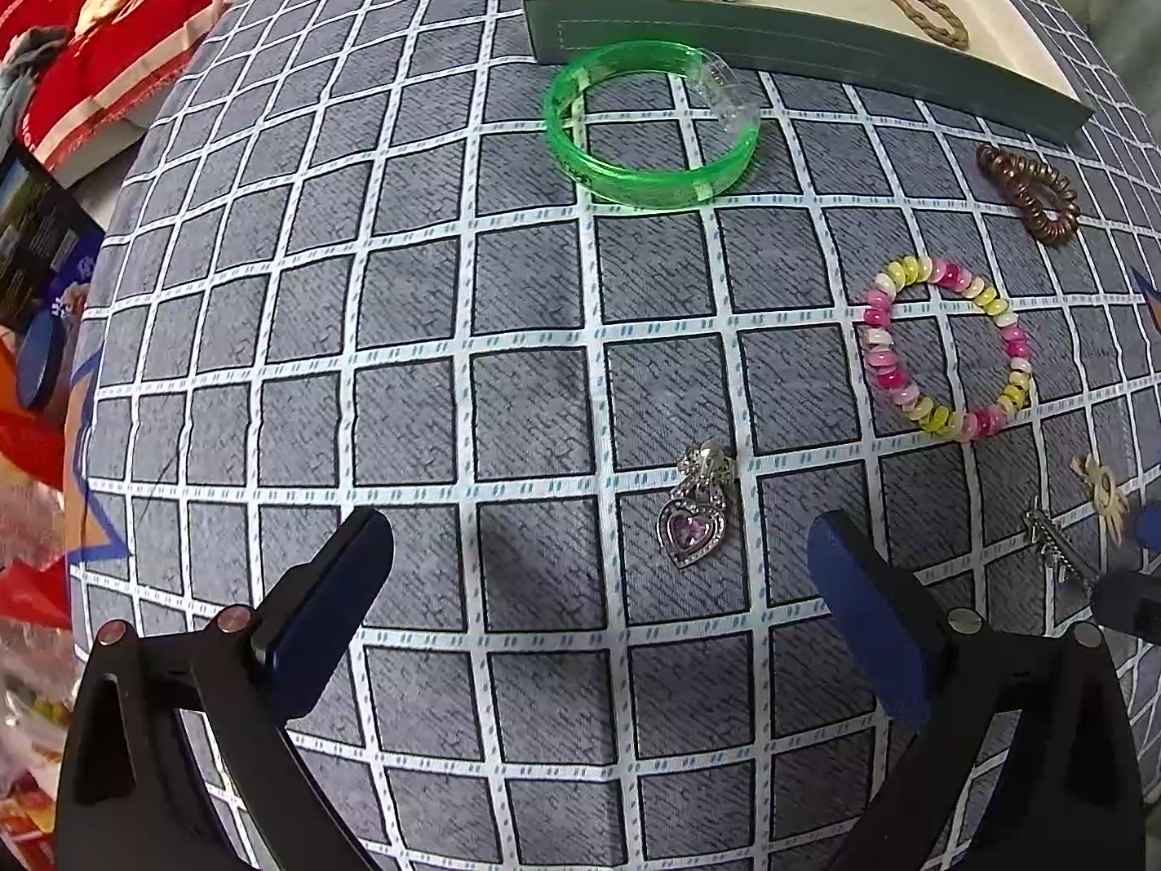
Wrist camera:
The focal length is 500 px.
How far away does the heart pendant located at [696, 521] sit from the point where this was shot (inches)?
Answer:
5.1 inches
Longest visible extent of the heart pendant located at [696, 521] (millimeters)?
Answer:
36 millimeters
